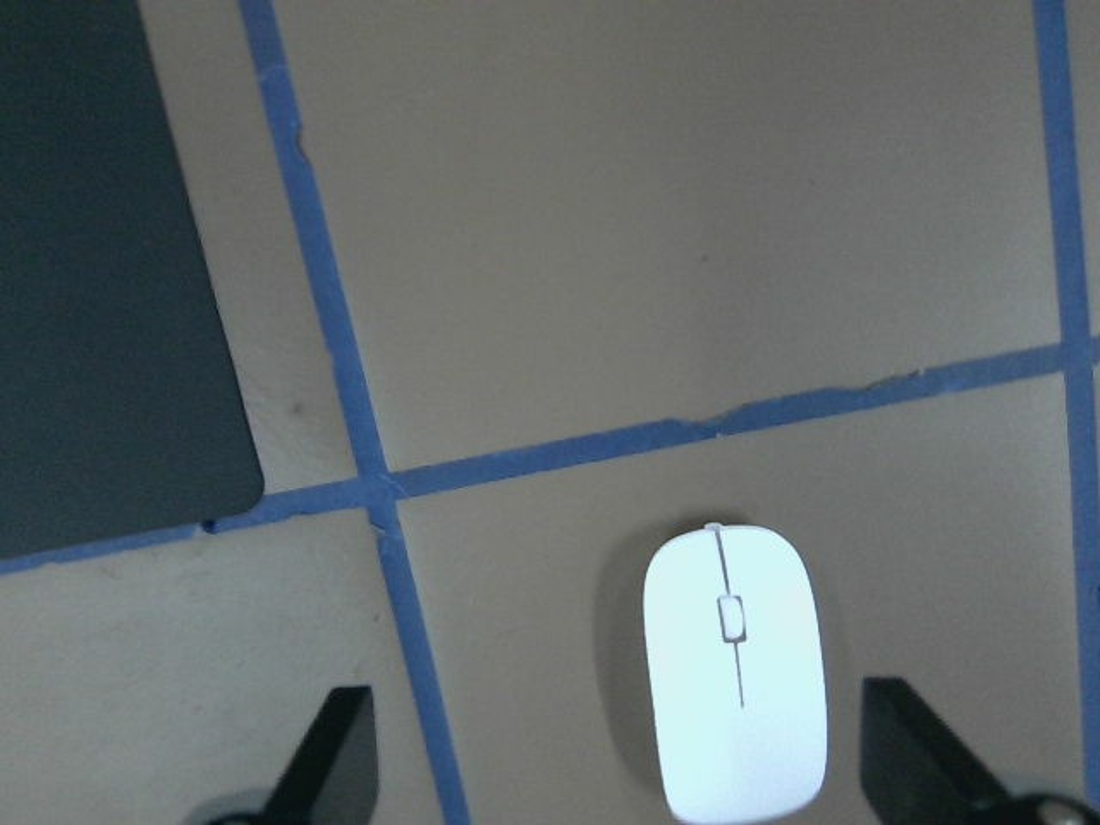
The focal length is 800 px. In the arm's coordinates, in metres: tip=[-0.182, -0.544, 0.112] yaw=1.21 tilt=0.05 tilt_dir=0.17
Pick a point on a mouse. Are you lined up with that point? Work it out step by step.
Mouse: pixel (734, 662)
Going straight down, the gripper lands at: (580, 528)
Offset right in the picture ≈ 0.050 m
Offset up in the picture ≈ -0.043 m
Picture right, in the arm's axes = (cos(yaw), sin(yaw)) = (cos(1.21), sin(1.21)) = (0.353, 0.936)
Picture up, in the arm's axes = (-sin(yaw), cos(yaw)) = (-0.936, 0.353)
Move = offset right × picture right + offset up × picture up = 0.050 × (0.353, 0.936) + (-0.043) × (-0.936, 0.353) = (0.058, 0.032) m
New position = tip + move = (-0.182, -0.544) + (0.058, 0.032) = (-0.124, -0.512) m
Length of the move = √(0.058² + 0.032²) = 0.066 m
Lined up (within 0.02 m)? 0.066 ≥ 0.02, so no
